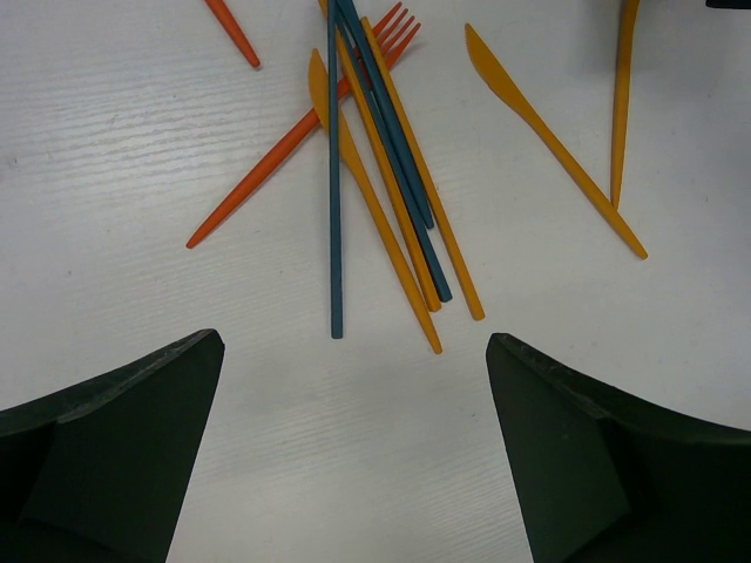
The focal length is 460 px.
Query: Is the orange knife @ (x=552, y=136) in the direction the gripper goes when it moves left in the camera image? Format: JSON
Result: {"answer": "no"}
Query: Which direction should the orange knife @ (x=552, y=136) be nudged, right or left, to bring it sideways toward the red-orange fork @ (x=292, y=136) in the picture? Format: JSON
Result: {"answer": "left"}
